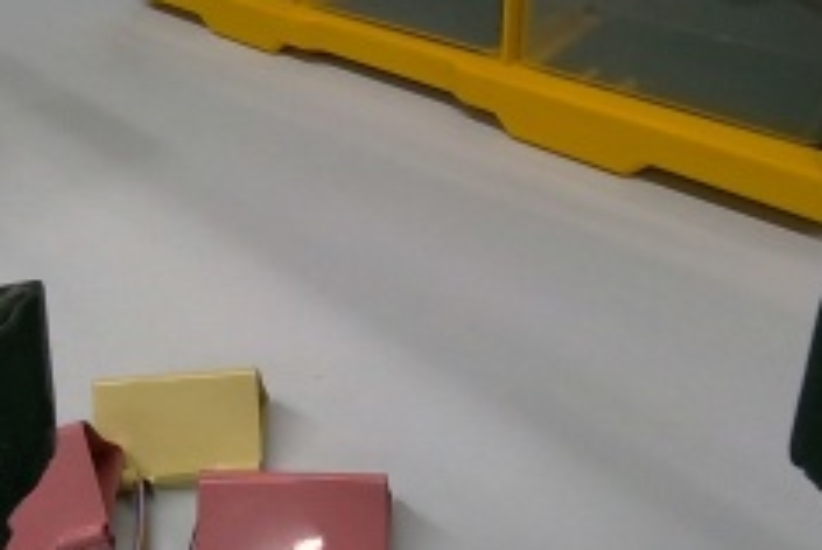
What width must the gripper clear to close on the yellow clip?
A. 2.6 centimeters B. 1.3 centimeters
A
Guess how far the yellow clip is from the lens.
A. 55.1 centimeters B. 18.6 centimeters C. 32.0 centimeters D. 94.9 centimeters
B
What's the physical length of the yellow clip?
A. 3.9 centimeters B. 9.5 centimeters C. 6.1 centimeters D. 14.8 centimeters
A
